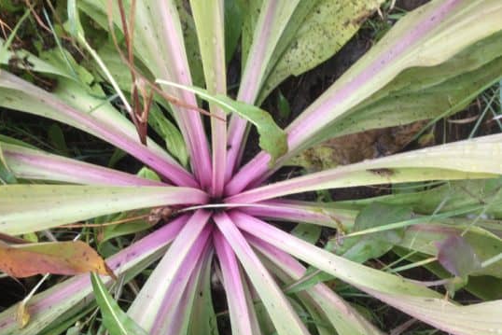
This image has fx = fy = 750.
Query: If you stretched a string from the purple stem at (86,123) straight to the green leaf at (249,114), how long would it be in inches? A rough figure will do. Reply in plain English.
Result: Between the purple stem at (86,123) and the green leaf at (249,114), the distance is 5 inches.
Query: Tell which is farther away: the green leaf at (249,114) or the point at (453,186). Reply in plain English.
Result: Of the green leaf at (249,114) and the point at (453,186), the one sitting further away is the point at (453,186).
Query: When you look at this picture and think about how far things are from the camera, which would you say is nearer, the point at (162,316) or the point at (14,118)? Reply in plain English.
Result: Looking at the point at (162,316) and the point at (14,118), what sits nearer the lens is the point at (162,316).
Query: What's the distance from my viewpoint to the purple stem at (86,123) in inches? A rough figure will do. Reply in plain English.
Result: Measured from the camera, the purple stem at (86,123) is 16 inches away.
Query: Can you tell how far the point at (451,197) is from the camera in inches? A rough figure will do. Reply in plain English.
Result: The point at (451,197) has a depth from the camera of 16 inches.
